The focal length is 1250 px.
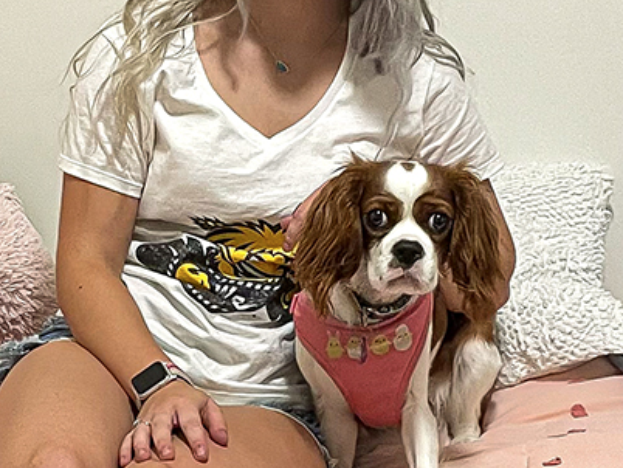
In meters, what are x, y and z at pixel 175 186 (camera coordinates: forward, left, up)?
(1.67, 0.18, 0.06)

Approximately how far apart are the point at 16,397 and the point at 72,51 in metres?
0.88

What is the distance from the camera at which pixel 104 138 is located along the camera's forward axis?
5.41ft

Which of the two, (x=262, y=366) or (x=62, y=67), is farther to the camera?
(x=62, y=67)

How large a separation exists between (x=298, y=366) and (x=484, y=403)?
36cm

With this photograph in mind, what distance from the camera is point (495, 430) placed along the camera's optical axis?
182 cm

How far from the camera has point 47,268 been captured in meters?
1.91

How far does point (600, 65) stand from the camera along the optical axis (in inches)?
85.3

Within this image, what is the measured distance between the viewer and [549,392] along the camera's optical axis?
191 centimetres

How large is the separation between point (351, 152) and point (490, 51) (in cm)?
57

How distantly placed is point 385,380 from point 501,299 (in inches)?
8.6

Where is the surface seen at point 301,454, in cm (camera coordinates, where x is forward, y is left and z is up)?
(156, 1, -27)

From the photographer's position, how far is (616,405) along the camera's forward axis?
1862 millimetres

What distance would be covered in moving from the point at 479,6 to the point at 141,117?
0.76m

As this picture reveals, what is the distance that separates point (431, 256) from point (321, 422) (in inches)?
13.9

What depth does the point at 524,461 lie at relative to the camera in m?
1.65

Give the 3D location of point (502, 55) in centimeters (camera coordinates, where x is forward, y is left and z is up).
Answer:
(217, -33, 31)

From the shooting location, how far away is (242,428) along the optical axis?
1510 mm

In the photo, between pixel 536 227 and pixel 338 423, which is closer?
pixel 338 423

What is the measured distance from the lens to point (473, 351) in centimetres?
170

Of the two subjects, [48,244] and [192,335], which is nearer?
[192,335]
